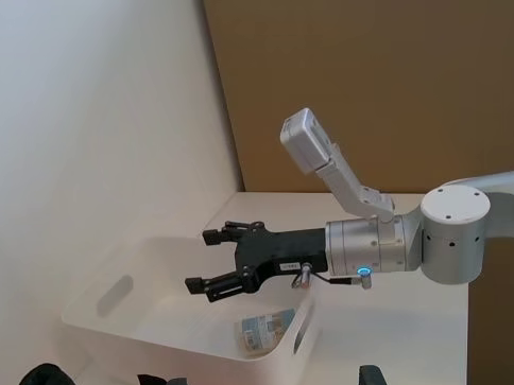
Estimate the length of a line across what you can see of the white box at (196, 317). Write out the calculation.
True size ≈ 31.7 cm
Edges: (90, 285), (309, 352)
Size in the image = √((309 - 90)² + (352 - 285)²) = 229 px
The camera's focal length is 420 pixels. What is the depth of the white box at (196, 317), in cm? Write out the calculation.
Depth = focal length · true size / size in the image = 420 · 31.7 / 229 = 58.1 cm
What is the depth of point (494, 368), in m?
1.03
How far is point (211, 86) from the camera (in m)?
0.89
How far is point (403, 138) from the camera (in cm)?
77.2
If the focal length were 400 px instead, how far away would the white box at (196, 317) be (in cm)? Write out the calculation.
Depth = focal length · true size / size in the image = 400 · 31.7 / 229 = 55.4 cm
